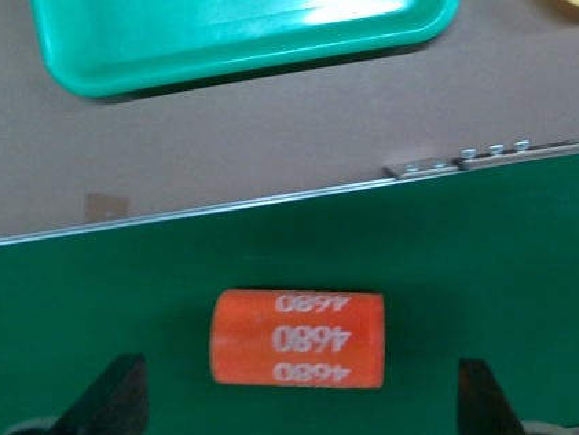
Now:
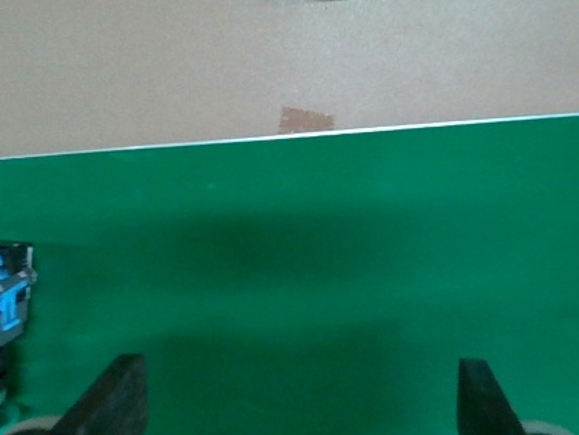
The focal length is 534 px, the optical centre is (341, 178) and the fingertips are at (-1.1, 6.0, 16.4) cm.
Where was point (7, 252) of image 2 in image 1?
out of view
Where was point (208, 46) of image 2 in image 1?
[10, 150]
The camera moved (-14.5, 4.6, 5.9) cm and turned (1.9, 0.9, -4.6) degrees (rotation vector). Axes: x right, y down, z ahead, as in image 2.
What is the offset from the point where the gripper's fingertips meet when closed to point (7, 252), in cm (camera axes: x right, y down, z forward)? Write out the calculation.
Match in image 1: out of view, so can't triangulate
Depth ≈ 21.1 cm
Right of the camera ≈ -13.4 cm
Down from the camera ≈ 3.0 cm
From the fingertips = (right, down, depth) - fingertips = (-13.4, 3.0, 21.1) - (-1.1, 6.0, 16.4) = (-12.3, -3.0, 4.7) cm
Is that point where the fingertips would close? no
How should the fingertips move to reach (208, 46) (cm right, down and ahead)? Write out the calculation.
Match in image 1: (10, 150)
Lens distortion: small
Without the rotation = (10, 150) rotated by (-1.9, -0.9, 4.6) degrees = (2, 141)
Disparity in x = 2 - 208 = -206 px
Pixels from centre = 2 - 341 = -339 px
Depth = (focal length * move right - pixels from centre * move ahead) / disparity = (534 * (-14.5) - (-339) * 5.9) / (-206) = (-7743 - (-2000.1)) / (-206) = -5742.9 / (-206) = 27.9 cm
Right of the camera = (x - centre x) * depth / focal length = (208 - 341) * 27.9 / 534 = -6.9 cm
Down from the camera = (y - centre y) * depth / focal length = (46 - 178) * 27.9 / 534 = -6.9 cm
From the fingertips = (right, down, depth) - fingertips = (-6.9, -6.9, 27.9) - (-1.1, 6.0, 16.4) = (-5.8, -12.9, 11.5) cm
Is that point where the fingertips would close? no
